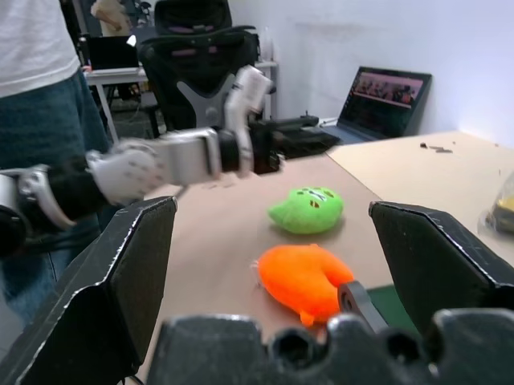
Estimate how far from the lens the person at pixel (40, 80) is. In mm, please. It's roughly 576 mm from the lens.
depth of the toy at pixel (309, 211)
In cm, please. Looks like 41 cm.
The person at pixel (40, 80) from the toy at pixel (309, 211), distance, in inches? Roughly 21 in in a straight line.
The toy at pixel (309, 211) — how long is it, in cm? It measures roughly 10 cm.
